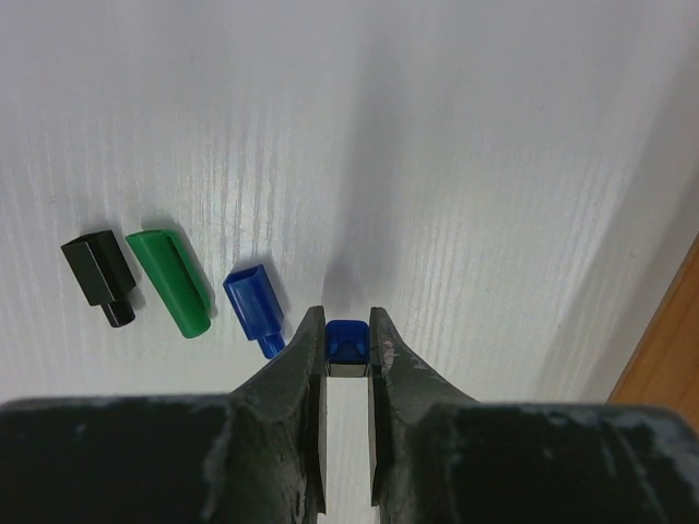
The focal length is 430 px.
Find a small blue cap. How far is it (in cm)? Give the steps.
Location: (346, 345)
Edges: (347, 320), (347, 377)
Apparent span = 377 - 320 = 57 px
Physical span ≈ 1.7 cm
Distance from the camera = focal length · physical span / apparent span = 430 · 1.7 / 57 = 12.8 cm
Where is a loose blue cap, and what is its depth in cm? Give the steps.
Location: (253, 305)
Edges: (239, 320), (278, 304)
Apparent span = √((278 - 239)² + (320 - 304)²) = 42 px
Physical span ≈ 1.5 cm
Distance from the camera = focal length · physical span / apparent span = 430 · 1.5 / 42 = 15.4 cm
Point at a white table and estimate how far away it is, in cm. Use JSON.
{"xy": [459, 165], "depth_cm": 14.0}
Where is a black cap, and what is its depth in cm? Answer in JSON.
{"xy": [96, 274], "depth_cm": 14.3}
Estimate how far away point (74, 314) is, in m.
0.161
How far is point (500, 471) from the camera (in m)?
0.031
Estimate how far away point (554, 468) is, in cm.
3.1
